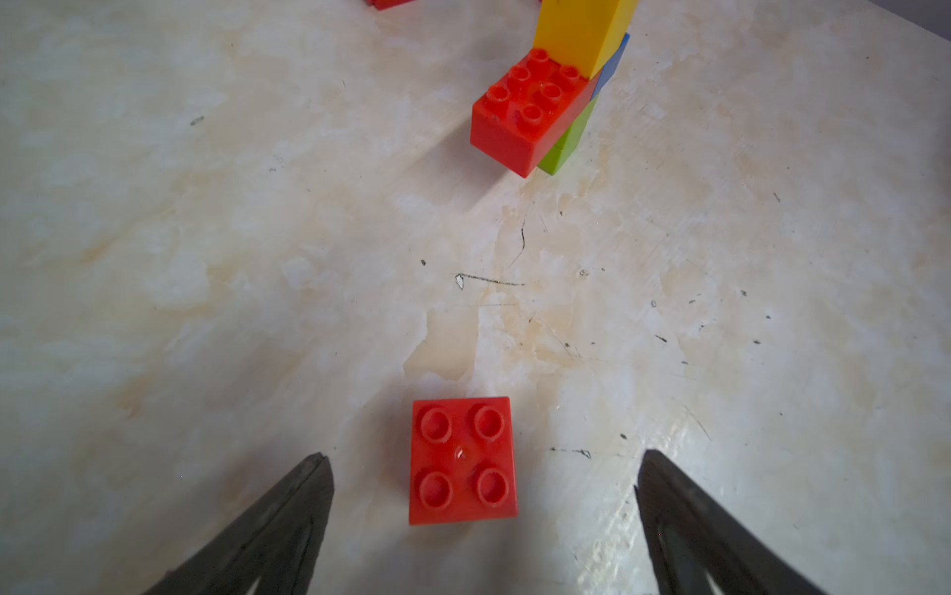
Prompt: How far laterally do the gripper fingers have to travel to be aligned with the loose red brick at (463, 460) in centimeters? Reply in plain English.
Response: To be in line with the loose red brick at (463, 460), the fingertips should slide 0.5 cm left.

Prompt: How far forward is the loose red brick at (463, 460), measured from the fingertips along where the gripper points in centimeters? Reply in plain English.
Response: Depth-wise, along the approach, the loose red brick at (463, 460) lies in front of the fingers by 0.6 cm.

